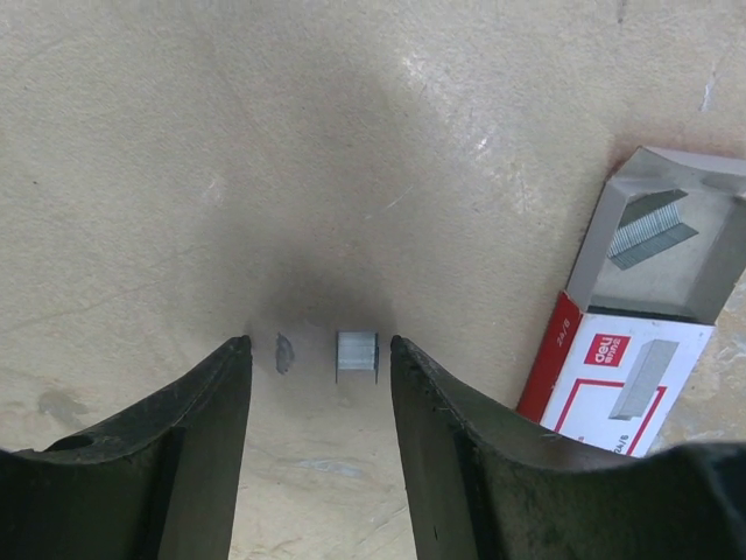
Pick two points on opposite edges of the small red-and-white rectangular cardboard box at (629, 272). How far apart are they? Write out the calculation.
Real span ≈ 4.1 cm
Edge pixels: (583, 245), (714, 324)
Apparent span = √((714 − 583)² + (324 − 245)²) = 153 px
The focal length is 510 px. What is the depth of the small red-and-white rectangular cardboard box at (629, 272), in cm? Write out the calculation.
Depth = focal length × real span ÷ apparent span = 510 × 4.1 ÷ 153 = 13.7 cm
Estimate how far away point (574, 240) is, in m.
0.138
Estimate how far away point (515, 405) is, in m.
0.165
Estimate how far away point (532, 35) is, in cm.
11.5
